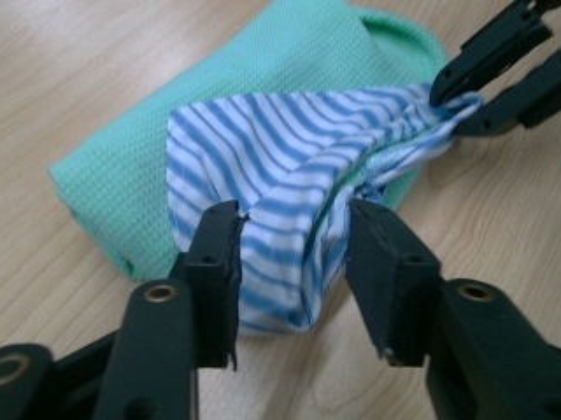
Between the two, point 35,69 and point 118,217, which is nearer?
point 118,217

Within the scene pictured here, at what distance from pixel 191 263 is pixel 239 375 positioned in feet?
0.248

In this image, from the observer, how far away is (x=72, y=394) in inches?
2.39

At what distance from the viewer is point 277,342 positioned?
0.444ft

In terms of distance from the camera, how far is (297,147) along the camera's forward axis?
0.160 m

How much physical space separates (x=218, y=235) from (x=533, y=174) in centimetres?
14.5

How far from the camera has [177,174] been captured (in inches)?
5.51

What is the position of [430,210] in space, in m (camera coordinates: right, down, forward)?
(0.060, 0.000, 0.158)

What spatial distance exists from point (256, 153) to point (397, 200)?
0.197 feet

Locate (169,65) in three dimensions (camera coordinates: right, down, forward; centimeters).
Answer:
(-6.5, -8.4, 21.7)

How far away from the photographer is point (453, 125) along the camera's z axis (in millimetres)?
143

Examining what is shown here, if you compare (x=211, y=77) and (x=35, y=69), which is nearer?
(x=211, y=77)

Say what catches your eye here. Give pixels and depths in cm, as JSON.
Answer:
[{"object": "green cloth", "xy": [148, 165], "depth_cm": 14.2}, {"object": "striped cloth", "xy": [279, 184], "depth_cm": 13.8}]

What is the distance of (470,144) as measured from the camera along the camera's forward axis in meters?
0.173

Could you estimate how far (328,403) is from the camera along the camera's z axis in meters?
0.125

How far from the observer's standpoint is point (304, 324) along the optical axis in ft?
0.376

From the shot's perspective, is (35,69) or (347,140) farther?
(35,69)

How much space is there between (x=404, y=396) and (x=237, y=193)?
89mm
